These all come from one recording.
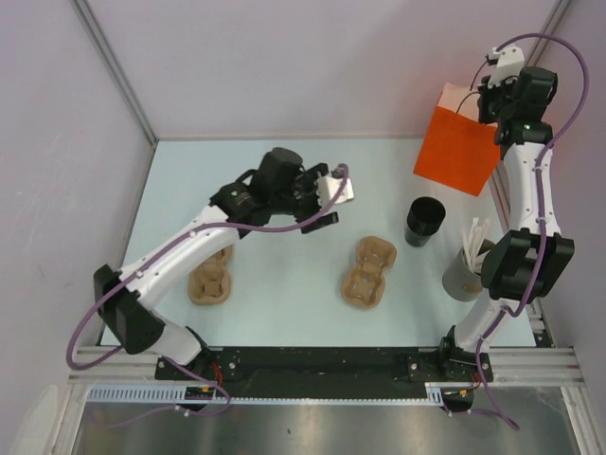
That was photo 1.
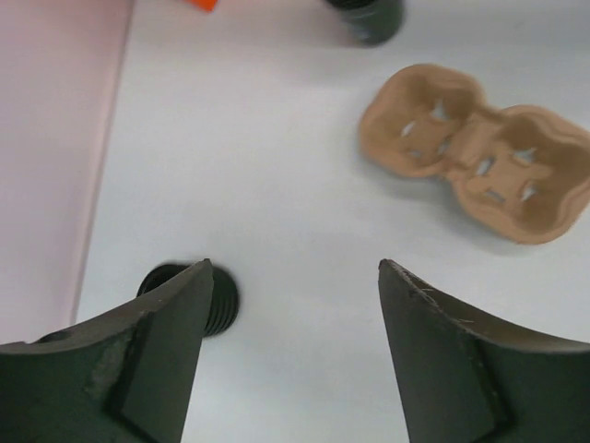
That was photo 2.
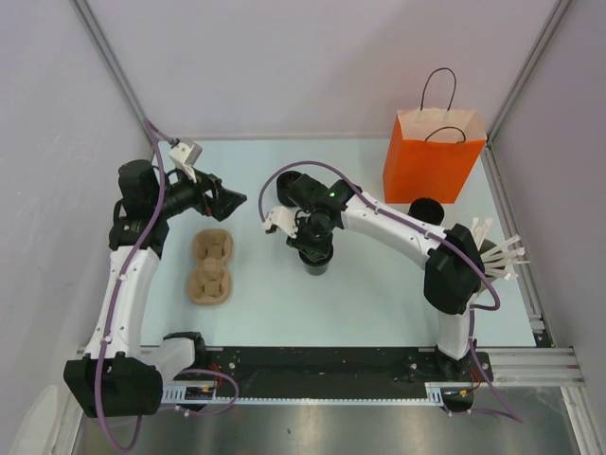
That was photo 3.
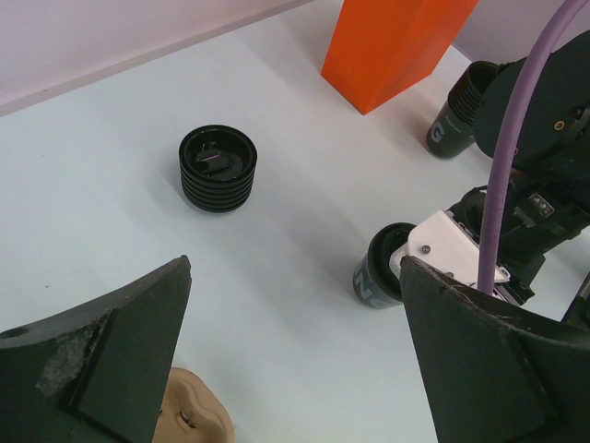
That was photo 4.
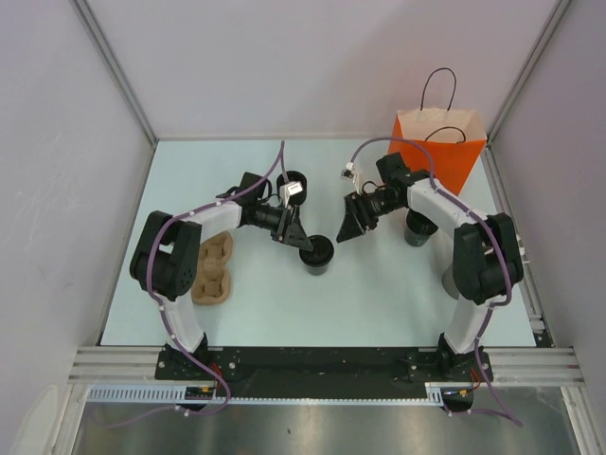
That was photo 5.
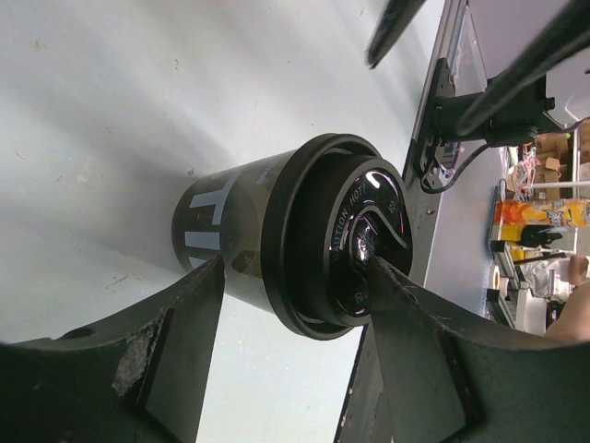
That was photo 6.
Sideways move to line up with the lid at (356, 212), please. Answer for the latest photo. Right by 0.025m.
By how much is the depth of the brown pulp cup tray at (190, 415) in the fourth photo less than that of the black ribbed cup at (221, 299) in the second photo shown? 0.077m.
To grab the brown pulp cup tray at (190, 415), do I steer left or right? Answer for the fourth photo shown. Left.
